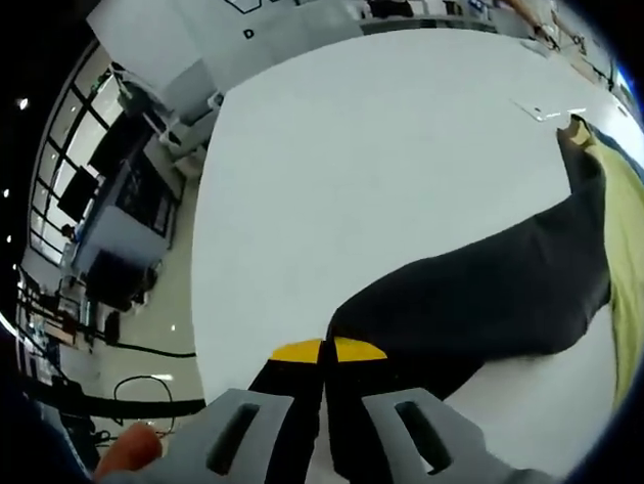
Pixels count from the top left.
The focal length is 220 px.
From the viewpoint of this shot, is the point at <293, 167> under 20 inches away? Yes
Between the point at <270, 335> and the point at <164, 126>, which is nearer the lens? Of the point at <164, 126> and the point at <270, 335>, the shallower in depth is the point at <270, 335>.
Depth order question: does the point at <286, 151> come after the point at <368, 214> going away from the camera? Yes
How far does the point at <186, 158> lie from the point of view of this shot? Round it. Relative to the camera, the point at <186, 158> sits at a depth of 63 inches.
